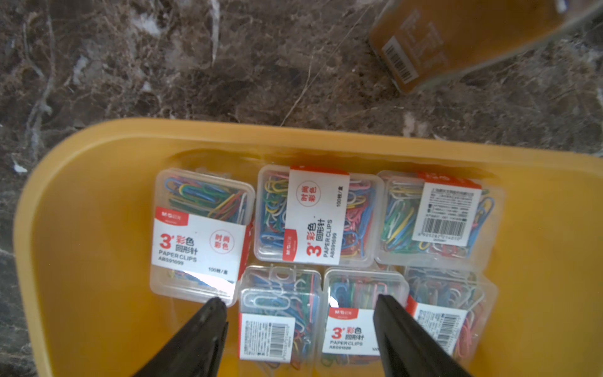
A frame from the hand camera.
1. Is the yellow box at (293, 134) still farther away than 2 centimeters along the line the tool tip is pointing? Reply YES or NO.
NO.
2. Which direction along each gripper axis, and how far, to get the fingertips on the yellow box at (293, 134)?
0.3 centimeters to the left, 7.1 centimeters up, 0.7 centimeters forward.
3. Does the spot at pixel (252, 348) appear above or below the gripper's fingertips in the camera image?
Below.
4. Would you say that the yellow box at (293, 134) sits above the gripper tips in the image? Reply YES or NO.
YES.
